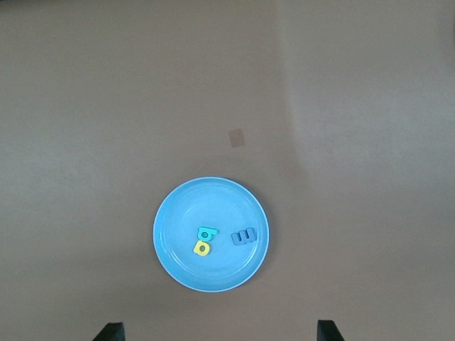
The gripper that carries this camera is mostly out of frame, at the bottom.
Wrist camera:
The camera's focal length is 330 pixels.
How far to go forward till I'm level with the blue plate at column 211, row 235? I need it in mm. Roughly is fine. Reply in plain English. Answer: The blue plate is 398 millimeters ahead.
Lateral offset, tool tip to the blue plate? I need it in mm. Roughly is fine. Reply in plain English. Answer: Should be 45 millimeters left.
